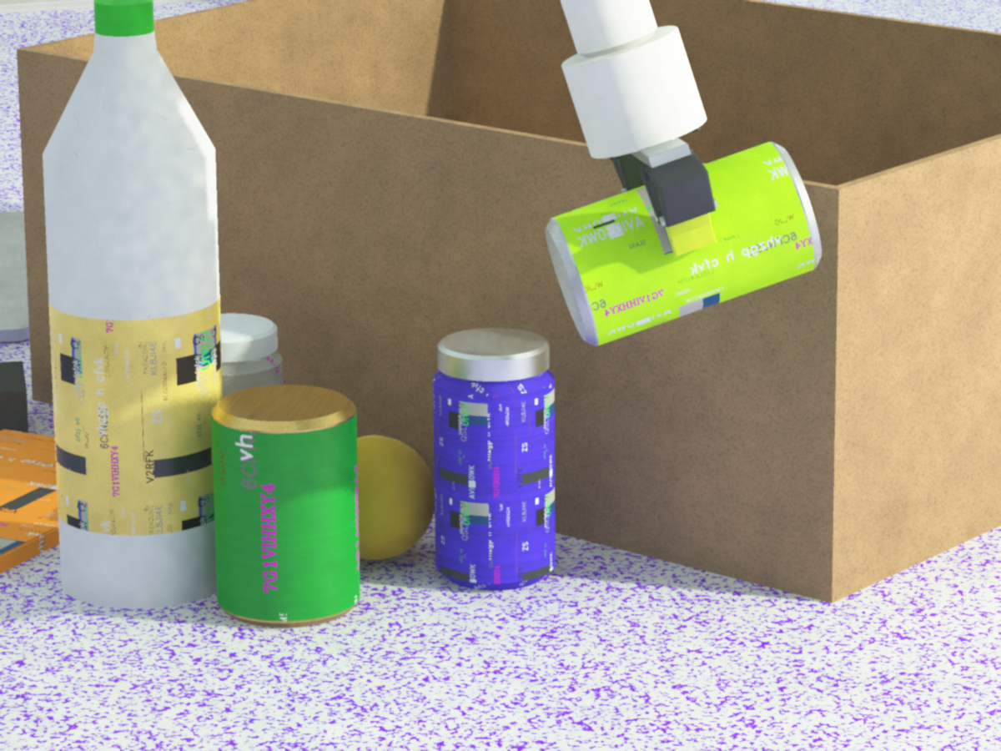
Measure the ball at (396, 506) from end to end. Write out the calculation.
Real span: about 6.2 cm
Endpoints: (395, 439), (397, 555)
Span in pixels = sqrt((397 - 395)^2 + (555 - 439)^2) = 116 px
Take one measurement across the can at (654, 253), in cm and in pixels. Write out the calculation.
Real span: about 12.7 cm
Endpoints: (561, 286), (808, 200)
Span in pixels = sqrt((808 - 561)^2 + (286 - 200)^2) = 262 px
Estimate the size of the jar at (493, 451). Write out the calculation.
Real span: about 13.7 cm
Endpoints: (493, 328), (494, 590)
Span in pixels = sqrt((494 - 493)^2 + (590 - 328)^2) = 262 px
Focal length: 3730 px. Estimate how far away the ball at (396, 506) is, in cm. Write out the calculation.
Depth = focal length * real span / span in pixels = 3730 * 6.2 / 116 = 199.4 cm
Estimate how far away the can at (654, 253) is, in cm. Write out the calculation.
Depth = focal length * real span / span in pixels = 3730 * 12.7 / 262 = 180.8 cm
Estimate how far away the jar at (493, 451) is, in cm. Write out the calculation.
Depth = focal length * real span / span in pixels = 3730 * 13.7 / 262 = 195.0 cm
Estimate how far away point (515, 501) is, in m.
1.936
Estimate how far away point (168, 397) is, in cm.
190.5
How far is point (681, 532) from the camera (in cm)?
198.6
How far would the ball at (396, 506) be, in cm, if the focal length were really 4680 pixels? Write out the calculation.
Depth = focal length * real span / span in pixels = 4680 * 6.2 / 116 = 250.1 cm
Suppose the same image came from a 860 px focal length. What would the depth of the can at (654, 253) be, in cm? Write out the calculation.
Depth = focal length * real span / span in pixels = 860 * 12.7 / 262 = 41.7 cm
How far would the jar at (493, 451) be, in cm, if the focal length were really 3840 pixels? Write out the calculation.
Depth = focal length * real span / span in pixels = 3840 * 13.7 / 262 = 200.8 cm
